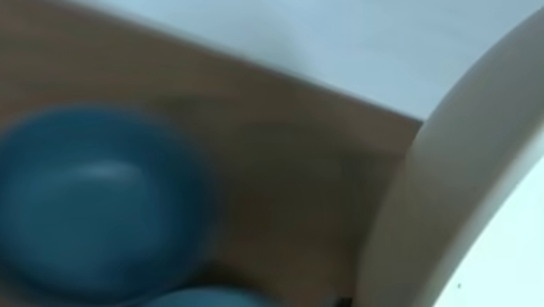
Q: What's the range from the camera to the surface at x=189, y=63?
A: It's roughly 57 cm from the lens.
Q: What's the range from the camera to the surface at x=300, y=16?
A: It's roughly 55 cm from the lens.
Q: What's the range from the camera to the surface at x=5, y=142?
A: It's roughly 40 cm from the lens.
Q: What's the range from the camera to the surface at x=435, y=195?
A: It's roughly 7 cm from the lens.
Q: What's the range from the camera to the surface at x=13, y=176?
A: It's roughly 42 cm from the lens.
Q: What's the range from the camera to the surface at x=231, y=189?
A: It's roughly 50 cm from the lens.
